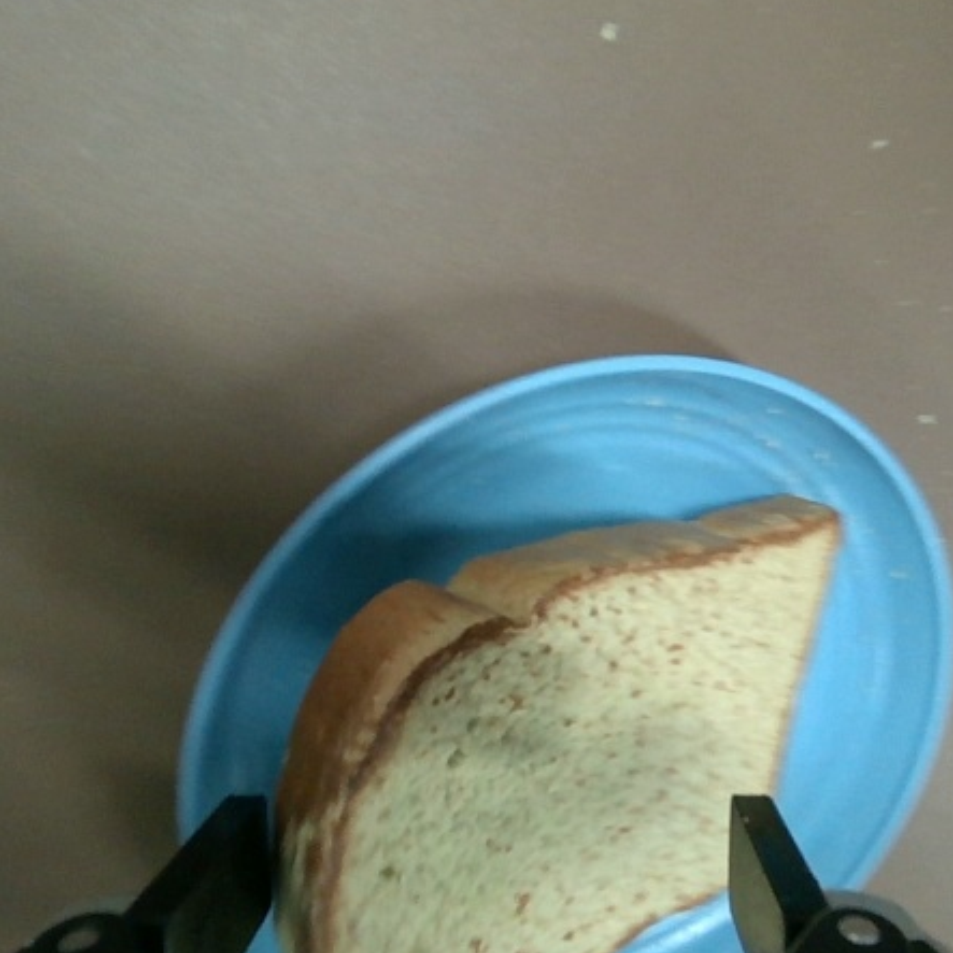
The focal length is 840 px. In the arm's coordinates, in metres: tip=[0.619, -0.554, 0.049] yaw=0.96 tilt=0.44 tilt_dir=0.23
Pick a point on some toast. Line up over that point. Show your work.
Toast: pixel (569, 771)
Spot straight below the gripper: (501, 817)
Offset right in the image ≈ 0.015 m
Offset up in the image ≈ 0.007 m
Image right, in the arm's axes = (cos(yaw), sin(yaw)) = (cos(0.96), sin(0.96)) = (0.574, 0.819)
Image up, in the arm's axes = (-sin(yaw), cos(yaw)) = (-0.819, 0.574)
Move = offset right × image right + offset up × image up = 0.015 × (0.574, 0.819) + 0.007 × (-0.819, 0.574) = (0.003, 0.016) m
Target = tip + move = (0.619, -0.554) + (0.003, 0.016) = (0.622, -0.538) m
Length of the move = √(0.003² + 0.016²) = 0.016 m
Already lined up (within 0.02 m)? 0.016 < 0.02, so yes
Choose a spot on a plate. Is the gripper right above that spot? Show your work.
Plate: pixel (868, 622)
Spot straight below the gripper: (501, 817)
Offset right in the image ≈ 0.116 m
Offset up in the image ≈ 0.000 m
Image right, in the arm's axes = (cos(yaw), sin(yaw)) = (cos(0.96), sin(0.96)) = (0.574, 0.819)
Image up, in the arm's axes = (-sin(yaw), cos(yaw)) = (-0.819, 0.574)
Move = offset right × image right + offset up × image up = 0.116 × (0.574, 0.819) + 0.000 × (-0.819, 0.574) = (0.067, 0.095) m
Target = tip + move = (0.619, -0.554) + (0.067, 0.095) = (0.686, -0.459) m
Length of the move = √(0.067² + 0.095²) = 0.116 m
Lined up (within 0.02 m)? 0.116 ≥ 0.02, so no
